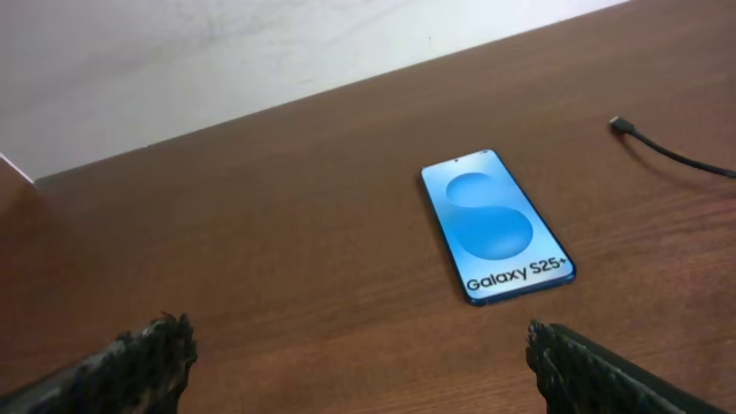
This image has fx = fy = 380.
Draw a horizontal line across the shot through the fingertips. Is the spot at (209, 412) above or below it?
The spot at (209, 412) appears below the fingertips in the shot.
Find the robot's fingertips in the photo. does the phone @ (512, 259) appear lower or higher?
The phone @ (512, 259) is higher in the photo.
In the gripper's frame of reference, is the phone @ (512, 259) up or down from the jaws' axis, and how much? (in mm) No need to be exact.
It's 77 millimetres down in the gripper's frame.
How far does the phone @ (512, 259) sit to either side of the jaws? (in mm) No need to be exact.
Probably 103 millimetres right.
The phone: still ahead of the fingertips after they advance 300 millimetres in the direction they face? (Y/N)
N
